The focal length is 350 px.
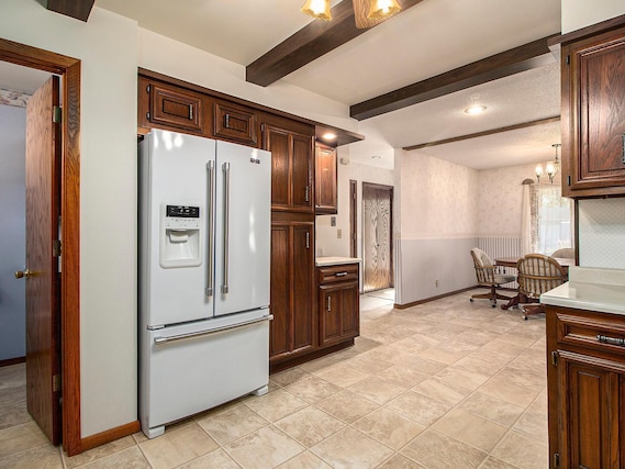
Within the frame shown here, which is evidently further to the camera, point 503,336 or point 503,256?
point 503,256

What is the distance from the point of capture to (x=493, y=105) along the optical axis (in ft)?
11.9

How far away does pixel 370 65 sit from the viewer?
112 inches

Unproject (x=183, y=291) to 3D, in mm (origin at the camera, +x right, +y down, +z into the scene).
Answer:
(-774, 345, 2115)

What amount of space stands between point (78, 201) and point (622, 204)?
3007mm

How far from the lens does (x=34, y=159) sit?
7.31 feet

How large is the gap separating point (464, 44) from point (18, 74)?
3.57 meters

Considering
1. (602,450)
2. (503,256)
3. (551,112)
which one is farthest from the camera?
(503,256)

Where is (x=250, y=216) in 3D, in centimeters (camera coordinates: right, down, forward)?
(-43, -12, 245)

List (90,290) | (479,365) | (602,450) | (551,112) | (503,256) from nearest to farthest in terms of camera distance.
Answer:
(602,450)
(90,290)
(479,365)
(551,112)
(503,256)

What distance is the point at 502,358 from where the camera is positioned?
323cm

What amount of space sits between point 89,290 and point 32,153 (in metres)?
1.05

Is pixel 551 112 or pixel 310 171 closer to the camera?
pixel 310 171

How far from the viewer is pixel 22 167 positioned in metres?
3.23

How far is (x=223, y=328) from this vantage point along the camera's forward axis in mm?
2265

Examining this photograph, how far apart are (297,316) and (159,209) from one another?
152cm

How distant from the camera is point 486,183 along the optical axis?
7.21 meters

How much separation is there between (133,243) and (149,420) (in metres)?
1.03

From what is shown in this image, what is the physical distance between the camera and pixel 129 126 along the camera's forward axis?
210 cm

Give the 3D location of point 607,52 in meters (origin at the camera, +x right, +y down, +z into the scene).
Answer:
(1.50, -0.93, 1.73)

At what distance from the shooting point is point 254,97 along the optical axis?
291 cm

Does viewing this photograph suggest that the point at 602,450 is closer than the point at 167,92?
Yes

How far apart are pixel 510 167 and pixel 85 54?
715cm
